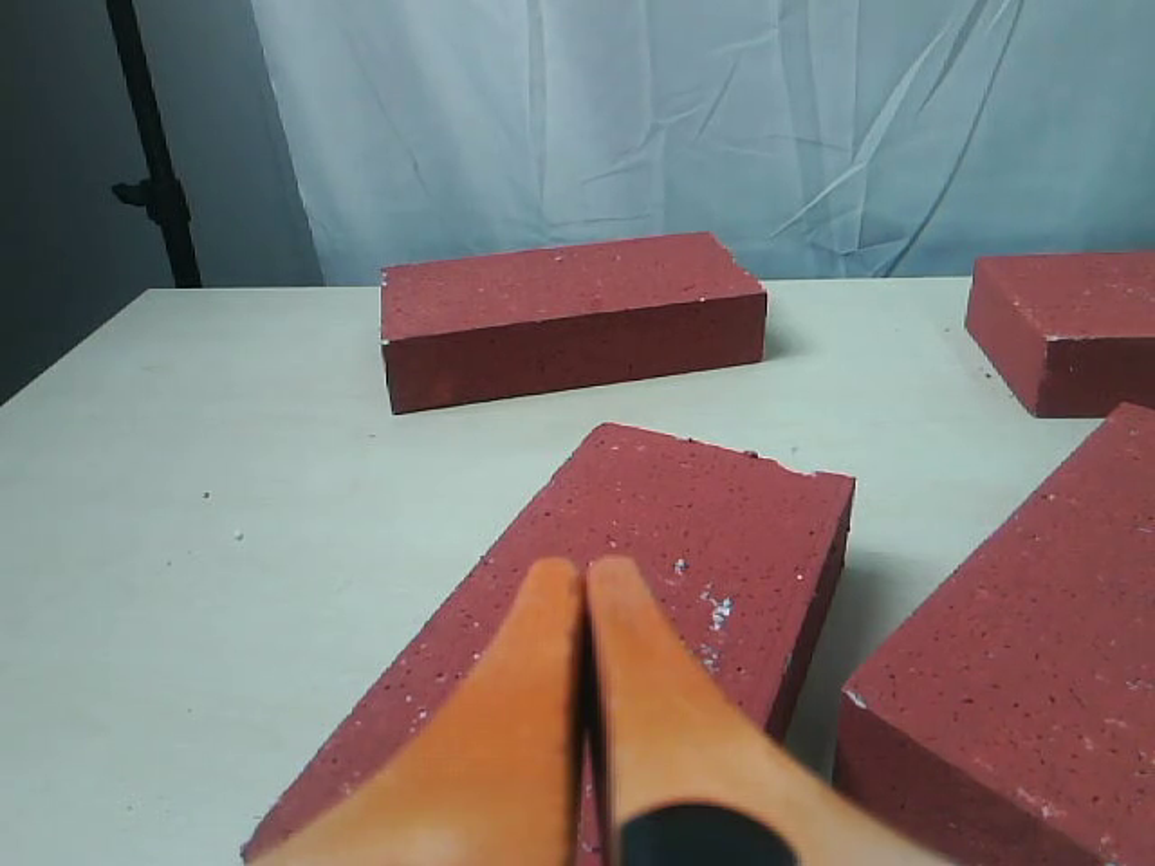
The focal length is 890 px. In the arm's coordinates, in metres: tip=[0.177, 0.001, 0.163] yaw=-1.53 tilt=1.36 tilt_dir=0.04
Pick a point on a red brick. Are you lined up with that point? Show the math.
Red brick: pixel (722, 531)
Going straight down, the gripper lands: below the picture
Offset right in the picture ≈ 0.056 m
Offset up in the picture ≈ 0.185 m
Picture right, in the arm's axes = (cos(yaw), sin(yaw)) = (cos(-1.53), sin(-1.53)) = (0.041, -0.999)
Picture up, in the arm's axes = (-sin(yaw), cos(yaw)) = (0.999, 0.041)
Move = offset right × picture right + offset up × picture up = 0.056 × (0.041, -0.999) + 0.185 × (0.999, 0.041) = (0.187, -0.048) m
New position = tip + move = (0.177, 0.001) + (0.187, -0.048) = (0.364, -0.047) m
Length of the move = √(0.187² + (-0.048)²) = 0.193 m
Lined up (within 0.02 m)? 0.193 ≥ 0.02, so no
